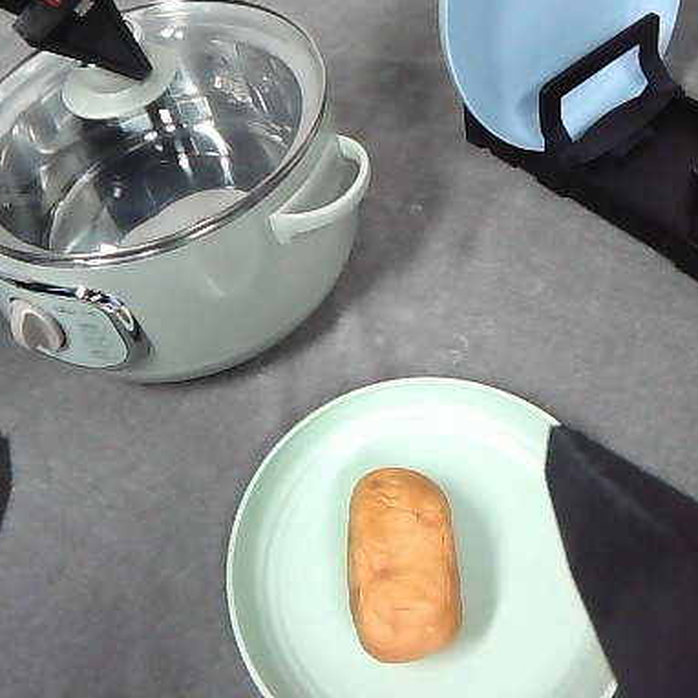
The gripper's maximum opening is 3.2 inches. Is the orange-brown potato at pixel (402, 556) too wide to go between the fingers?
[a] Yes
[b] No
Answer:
b
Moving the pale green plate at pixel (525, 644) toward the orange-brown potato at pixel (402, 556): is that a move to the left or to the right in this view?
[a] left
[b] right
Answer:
a
